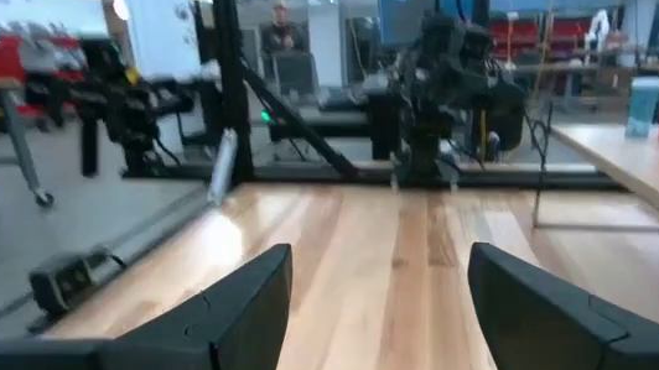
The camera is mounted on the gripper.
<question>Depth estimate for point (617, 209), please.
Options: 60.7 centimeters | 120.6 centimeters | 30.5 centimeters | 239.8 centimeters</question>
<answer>60.7 centimeters</answer>
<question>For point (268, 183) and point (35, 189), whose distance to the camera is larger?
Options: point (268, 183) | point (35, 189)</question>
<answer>point (35, 189)</answer>
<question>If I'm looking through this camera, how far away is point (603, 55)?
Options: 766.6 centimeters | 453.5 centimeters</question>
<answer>453.5 centimeters</answer>
